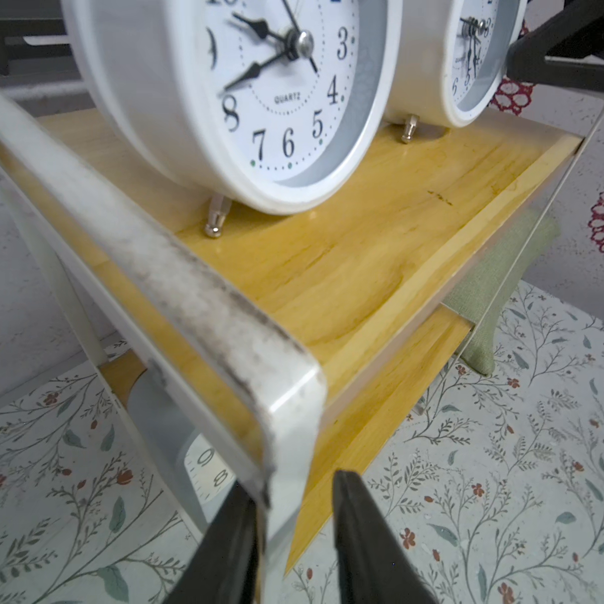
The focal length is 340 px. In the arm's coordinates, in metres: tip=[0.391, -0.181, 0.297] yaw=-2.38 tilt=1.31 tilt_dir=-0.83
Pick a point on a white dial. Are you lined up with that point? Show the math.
White dial: pixel (284, 91)
Spot straight below the gripper: below the image
Gap right in the image ≈ -0.012 m
Gap up in the image ≈ 0.078 m
Image right, in the arm's axes = (cos(yaw), sin(yaw)) = (cos(-2.38), sin(-2.38)) = (-0.724, -0.690)
Image up, in the arm's axes = (-sin(yaw), cos(yaw)) = (0.690, -0.724)
Move = gap right × image right + gap up × image up = -0.012 × (-0.724, -0.690) + 0.078 × (0.690, -0.724) = (0.063, -0.048) m
New position = tip + move = (0.391, -0.181) + (0.063, -0.048) = (0.454, -0.229) m
Distance to move = √(0.063² + (-0.048)²) = 0.079 m
Lined up (within 0.02 m)? 0.079 ≥ 0.02, so no
